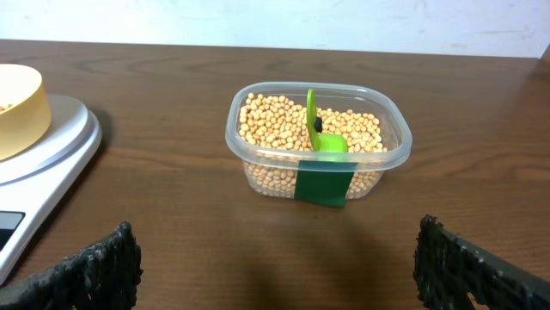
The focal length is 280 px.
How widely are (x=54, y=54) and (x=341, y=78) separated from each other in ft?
1.717

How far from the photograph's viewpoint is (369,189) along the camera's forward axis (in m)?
0.256

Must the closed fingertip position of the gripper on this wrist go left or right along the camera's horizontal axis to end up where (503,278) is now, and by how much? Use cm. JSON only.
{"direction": "right", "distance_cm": 5.0}

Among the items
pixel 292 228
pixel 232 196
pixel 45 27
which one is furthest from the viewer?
pixel 45 27

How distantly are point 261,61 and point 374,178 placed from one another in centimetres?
34.2

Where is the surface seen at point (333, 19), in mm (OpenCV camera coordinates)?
(116, -252, 522)

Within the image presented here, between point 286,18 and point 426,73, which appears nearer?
point 426,73

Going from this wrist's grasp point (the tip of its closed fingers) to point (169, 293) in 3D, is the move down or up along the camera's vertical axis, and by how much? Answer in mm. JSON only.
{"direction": "down", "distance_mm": 68}

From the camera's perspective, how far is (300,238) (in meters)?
0.239

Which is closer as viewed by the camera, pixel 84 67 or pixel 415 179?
pixel 415 179

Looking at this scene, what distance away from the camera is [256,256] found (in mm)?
226

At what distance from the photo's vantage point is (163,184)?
0.281m

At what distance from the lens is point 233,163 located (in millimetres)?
307

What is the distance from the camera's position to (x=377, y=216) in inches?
10.10

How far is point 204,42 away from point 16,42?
375mm

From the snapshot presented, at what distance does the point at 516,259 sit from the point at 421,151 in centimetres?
13.4

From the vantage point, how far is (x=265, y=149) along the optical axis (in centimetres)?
21.6

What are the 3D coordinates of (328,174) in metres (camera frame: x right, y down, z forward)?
(0.046, 0.017, 0.230)

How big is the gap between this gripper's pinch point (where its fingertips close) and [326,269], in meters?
0.143

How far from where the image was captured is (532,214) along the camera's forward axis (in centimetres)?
25.7

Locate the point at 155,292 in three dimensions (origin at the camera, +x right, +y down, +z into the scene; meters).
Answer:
(-0.086, 0.102, 0.204)

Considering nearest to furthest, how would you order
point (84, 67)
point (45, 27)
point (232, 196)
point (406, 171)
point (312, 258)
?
1. point (312, 258)
2. point (232, 196)
3. point (406, 171)
4. point (84, 67)
5. point (45, 27)

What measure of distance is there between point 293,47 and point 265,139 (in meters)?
0.371

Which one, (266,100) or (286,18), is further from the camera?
(286,18)

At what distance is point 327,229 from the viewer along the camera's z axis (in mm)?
246

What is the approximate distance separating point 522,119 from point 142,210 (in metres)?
0.490

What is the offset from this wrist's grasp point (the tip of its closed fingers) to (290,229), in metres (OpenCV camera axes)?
(0.016, 0.032, 0.151)
